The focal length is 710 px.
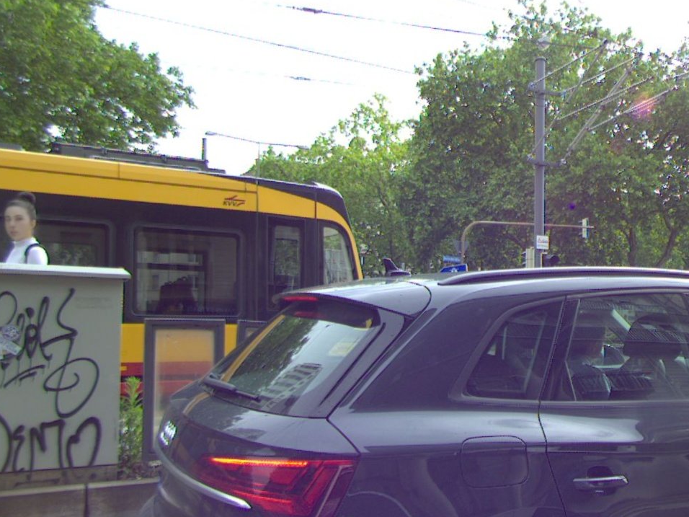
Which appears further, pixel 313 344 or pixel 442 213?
pixel 442 213

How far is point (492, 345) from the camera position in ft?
7.63

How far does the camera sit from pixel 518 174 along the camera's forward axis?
42.9m

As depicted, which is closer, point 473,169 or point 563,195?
point 563,195

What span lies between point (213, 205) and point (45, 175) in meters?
2.07

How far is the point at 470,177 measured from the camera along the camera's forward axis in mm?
46431

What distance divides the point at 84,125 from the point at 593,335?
32644 mm

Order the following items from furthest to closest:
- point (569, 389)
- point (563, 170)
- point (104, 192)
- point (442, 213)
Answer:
1. point (442, 213)
2. point (563, 170)
3. point (104, 192)
4. point (569, 389)

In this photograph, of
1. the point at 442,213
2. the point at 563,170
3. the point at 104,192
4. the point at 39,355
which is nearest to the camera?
the point at 39,355

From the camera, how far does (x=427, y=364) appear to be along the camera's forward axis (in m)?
2.15

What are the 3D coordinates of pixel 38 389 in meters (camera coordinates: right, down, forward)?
(-1.73, 0.73, 4.45)

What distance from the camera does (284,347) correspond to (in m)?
3.04

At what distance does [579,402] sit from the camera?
3.43 metres

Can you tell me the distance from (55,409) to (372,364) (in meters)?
2.95

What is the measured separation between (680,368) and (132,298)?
8.73 meters

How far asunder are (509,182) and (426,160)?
21.0 ft

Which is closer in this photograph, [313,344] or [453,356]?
[453,356]

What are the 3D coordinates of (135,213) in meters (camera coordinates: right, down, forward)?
(-2.73, -0.57, 10.34)

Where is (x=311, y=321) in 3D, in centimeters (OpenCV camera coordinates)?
(-11, 22, 257)

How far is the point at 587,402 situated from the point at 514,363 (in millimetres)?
1362

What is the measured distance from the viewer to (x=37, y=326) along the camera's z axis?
449 cm

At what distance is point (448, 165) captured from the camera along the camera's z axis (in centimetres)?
4608

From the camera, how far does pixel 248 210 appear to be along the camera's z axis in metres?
10.8
